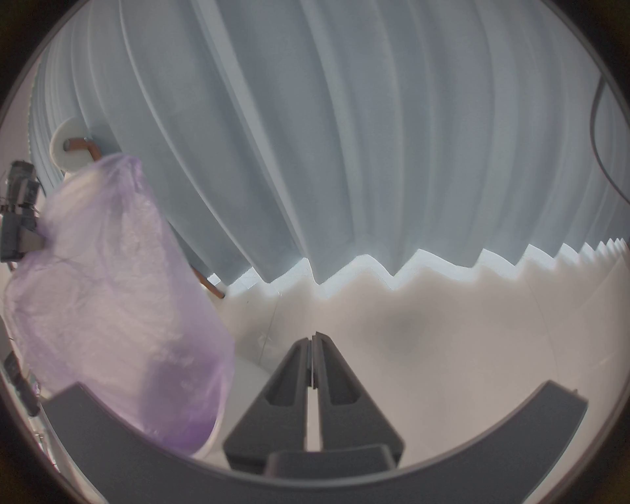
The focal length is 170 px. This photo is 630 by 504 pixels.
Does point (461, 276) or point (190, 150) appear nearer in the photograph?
point (190, 150)

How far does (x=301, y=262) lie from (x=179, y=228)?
41.9 centimetres

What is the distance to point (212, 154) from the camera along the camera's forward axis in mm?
299

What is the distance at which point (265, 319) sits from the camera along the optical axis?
19.88 inches

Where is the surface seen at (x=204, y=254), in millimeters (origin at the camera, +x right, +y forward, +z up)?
(-370, 514, -6)

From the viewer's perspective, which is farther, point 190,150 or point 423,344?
point 423,344

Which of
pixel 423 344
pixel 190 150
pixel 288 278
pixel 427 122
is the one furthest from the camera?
pixel 288 278

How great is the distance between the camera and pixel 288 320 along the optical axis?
480 millimetres

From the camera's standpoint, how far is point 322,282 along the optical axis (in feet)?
1.64

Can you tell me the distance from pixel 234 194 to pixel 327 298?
0.38m

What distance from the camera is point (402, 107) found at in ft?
0.63

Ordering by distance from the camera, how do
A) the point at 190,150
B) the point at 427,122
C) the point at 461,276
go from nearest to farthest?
the point at 427,122 → the point at 190,150 → the point at 461,276

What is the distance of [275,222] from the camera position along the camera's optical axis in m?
0.46

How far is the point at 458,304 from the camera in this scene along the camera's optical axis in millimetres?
352

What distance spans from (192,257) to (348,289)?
54.2 cm

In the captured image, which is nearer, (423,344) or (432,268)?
(423,344)

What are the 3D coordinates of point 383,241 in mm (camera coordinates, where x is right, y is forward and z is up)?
(177, 415, 28)

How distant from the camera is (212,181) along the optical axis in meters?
0.33

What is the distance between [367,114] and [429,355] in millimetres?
499

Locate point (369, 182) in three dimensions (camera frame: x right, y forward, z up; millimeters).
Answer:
(118, 335, 149)

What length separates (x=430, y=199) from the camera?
0.33 metres

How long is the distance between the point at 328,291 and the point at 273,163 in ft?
1.27

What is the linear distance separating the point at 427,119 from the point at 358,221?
27.5cm
